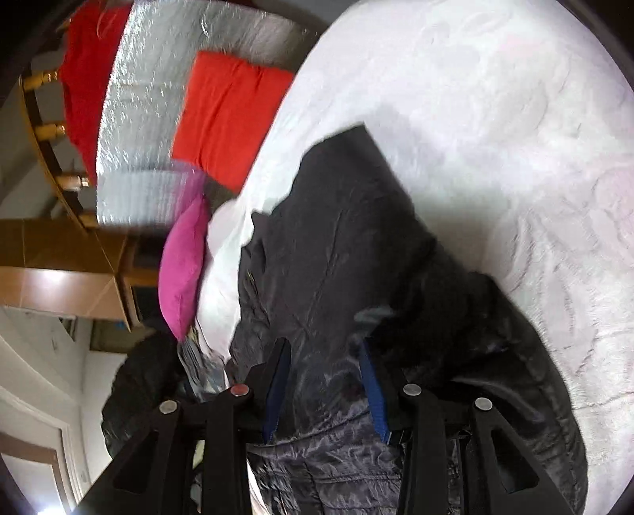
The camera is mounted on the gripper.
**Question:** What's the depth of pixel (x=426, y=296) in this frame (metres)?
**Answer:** Around 0.111 metres.

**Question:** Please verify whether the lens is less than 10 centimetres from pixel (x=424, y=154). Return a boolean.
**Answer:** False

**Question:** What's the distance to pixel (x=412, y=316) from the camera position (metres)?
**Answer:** Around 0.112 metres.

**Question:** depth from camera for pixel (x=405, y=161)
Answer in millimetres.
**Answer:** Around 175 millimetres.

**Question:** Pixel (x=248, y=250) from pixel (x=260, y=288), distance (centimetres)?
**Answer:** Around 12.7 centimetres.

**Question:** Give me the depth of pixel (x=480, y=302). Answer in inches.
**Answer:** Around 3.8 inches.

